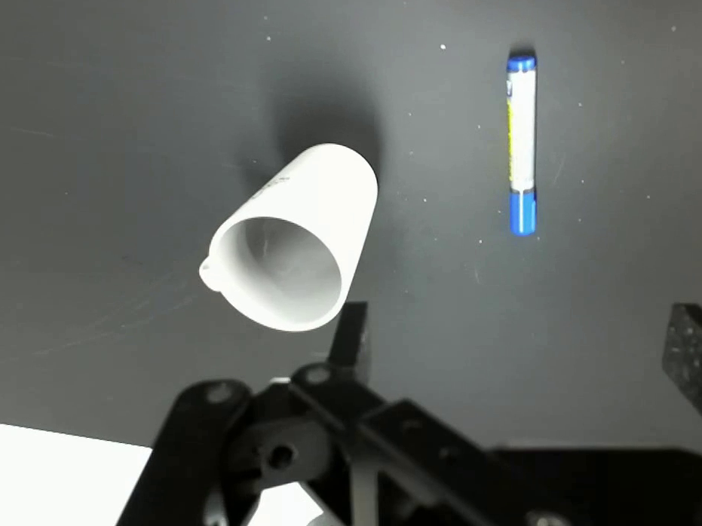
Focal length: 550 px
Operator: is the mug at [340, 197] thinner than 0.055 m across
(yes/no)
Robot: No
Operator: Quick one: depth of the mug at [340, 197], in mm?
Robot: 352 mm
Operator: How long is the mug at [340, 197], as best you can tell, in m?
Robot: 0.142 m
